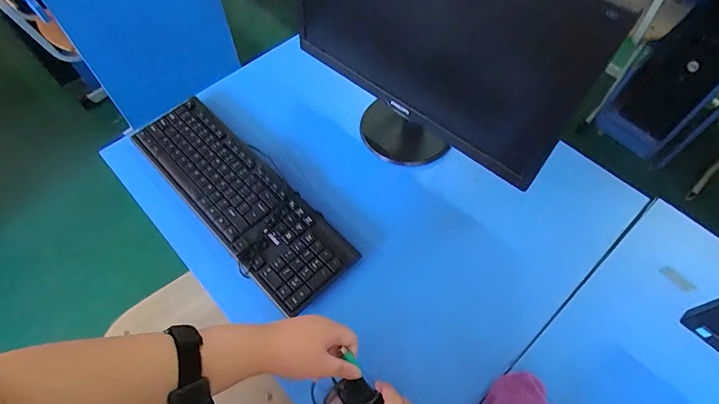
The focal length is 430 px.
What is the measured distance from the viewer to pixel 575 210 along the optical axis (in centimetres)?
67.1

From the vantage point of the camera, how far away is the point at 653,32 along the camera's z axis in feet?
4.321

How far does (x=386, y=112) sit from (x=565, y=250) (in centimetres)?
36.2

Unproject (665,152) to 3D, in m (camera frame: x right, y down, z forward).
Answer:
(1.092, -0.177, 1.528)

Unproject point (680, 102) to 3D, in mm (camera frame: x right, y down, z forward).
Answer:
(1073, -334, 1432)

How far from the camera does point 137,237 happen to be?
1.735 metres

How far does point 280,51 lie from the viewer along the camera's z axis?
2.615ft

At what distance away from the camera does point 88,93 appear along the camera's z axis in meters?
1.596

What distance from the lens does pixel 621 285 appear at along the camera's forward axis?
1.997 ft

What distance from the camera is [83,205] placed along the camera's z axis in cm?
171.3

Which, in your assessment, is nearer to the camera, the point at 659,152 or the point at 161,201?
the point at 161,201

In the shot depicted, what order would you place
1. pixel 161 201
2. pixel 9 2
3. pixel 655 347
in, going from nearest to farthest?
pixel 655 347 < pixel 161 201 < pixel 9 2

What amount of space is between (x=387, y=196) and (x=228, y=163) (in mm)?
266

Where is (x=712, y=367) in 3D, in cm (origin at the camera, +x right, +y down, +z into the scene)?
(46.1, 21.6, 56.0)

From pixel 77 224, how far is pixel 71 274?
19.9cm

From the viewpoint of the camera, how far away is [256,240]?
0.621 m

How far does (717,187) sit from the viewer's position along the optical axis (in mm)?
1554

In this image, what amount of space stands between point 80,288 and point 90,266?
91 mm

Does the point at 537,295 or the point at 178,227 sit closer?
the point at 537,295

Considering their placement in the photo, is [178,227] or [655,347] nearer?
[655,347]

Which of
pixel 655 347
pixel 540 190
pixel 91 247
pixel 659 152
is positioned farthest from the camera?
pixel 91 247

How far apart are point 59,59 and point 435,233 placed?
1.453 metres

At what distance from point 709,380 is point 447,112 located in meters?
0.543
